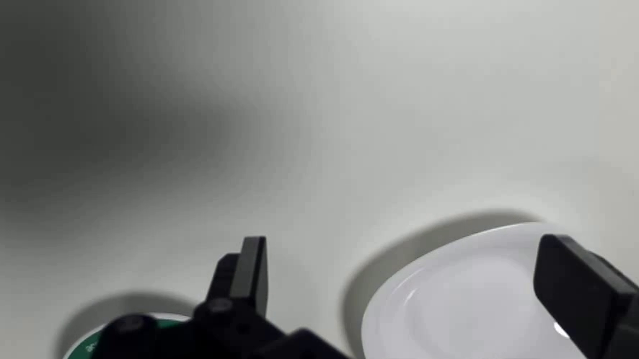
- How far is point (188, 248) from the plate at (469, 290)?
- 25 centimetres
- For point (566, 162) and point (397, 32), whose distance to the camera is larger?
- point (566, 162)
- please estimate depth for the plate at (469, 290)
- 44 centimetres
